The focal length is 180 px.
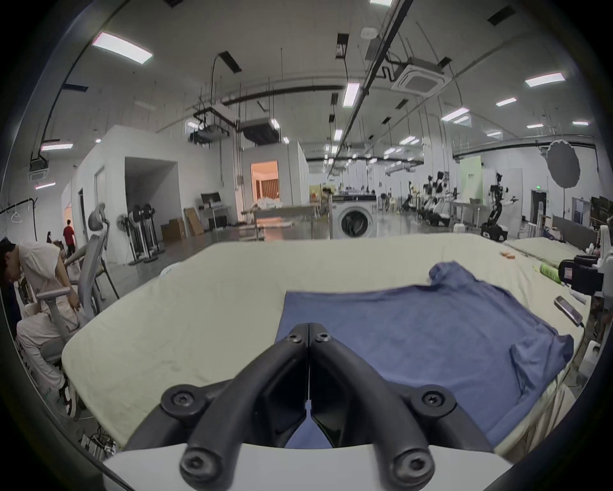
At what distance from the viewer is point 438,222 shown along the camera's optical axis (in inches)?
161.69

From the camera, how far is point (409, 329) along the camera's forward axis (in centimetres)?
32.6

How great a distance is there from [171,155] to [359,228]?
17.424 ft

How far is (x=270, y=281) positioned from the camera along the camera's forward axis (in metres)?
0.60

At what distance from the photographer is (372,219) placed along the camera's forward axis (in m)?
2.19

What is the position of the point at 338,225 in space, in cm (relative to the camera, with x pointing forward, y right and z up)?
(224.2, 40.1, 26.0)

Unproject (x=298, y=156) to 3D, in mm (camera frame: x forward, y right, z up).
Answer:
(6452, -333, 3467)

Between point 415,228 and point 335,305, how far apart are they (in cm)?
471.6

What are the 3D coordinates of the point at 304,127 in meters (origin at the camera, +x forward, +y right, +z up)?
(8.175, -0.151, 6.216)

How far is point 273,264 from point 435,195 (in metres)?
5.39

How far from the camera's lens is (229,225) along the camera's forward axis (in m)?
6.15

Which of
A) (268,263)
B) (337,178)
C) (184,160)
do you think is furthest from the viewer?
(337,178)

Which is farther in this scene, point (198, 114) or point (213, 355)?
point (198, 114)

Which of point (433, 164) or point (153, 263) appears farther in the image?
point (433, 164)

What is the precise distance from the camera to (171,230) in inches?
172.38

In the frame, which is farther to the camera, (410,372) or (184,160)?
(184,160)

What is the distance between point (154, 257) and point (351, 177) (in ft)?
26.54

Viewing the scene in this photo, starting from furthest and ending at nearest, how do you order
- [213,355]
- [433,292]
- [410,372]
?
[433,292] > [213,355] > [410,372]

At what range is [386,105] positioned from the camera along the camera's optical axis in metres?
6.19

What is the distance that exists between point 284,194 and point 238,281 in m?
6.66

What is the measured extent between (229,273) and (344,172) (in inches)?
331.53

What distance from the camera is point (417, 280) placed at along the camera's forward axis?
1.714 feet

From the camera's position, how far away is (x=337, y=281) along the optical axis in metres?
0.57
